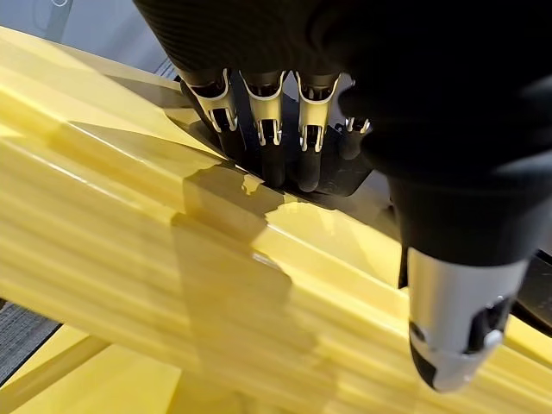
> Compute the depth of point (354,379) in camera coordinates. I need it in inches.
4 inches, roughly.
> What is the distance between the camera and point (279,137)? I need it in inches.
6 inches or so.
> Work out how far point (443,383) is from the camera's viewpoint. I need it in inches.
The camera is 3 inches from point (443,383).
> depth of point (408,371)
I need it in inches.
Around 4 inches.
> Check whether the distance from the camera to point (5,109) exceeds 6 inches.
Nope.
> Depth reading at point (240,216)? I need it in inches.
Close to 3 inches.
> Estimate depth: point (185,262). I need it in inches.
That's 3 inches.
